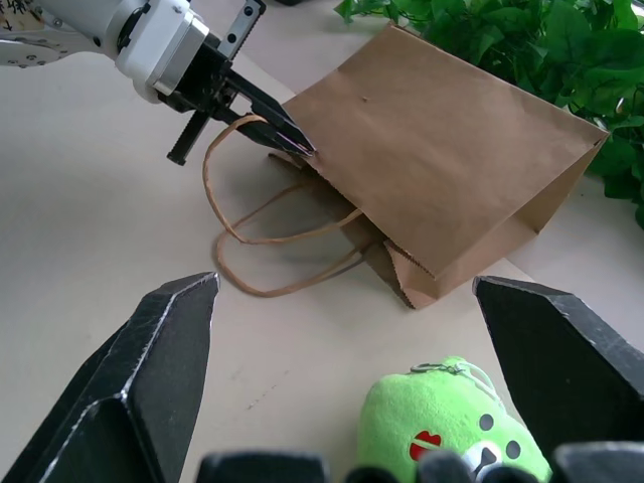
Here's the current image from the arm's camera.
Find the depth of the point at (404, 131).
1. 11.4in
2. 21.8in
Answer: 1.
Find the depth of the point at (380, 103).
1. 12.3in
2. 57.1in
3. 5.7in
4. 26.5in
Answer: 1.
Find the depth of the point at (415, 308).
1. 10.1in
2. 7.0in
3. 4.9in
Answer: 1.
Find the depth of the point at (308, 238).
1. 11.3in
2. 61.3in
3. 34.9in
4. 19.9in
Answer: 1.
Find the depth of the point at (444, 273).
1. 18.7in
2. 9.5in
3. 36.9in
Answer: 2.
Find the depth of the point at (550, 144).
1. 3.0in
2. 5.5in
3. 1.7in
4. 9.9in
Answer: 4.
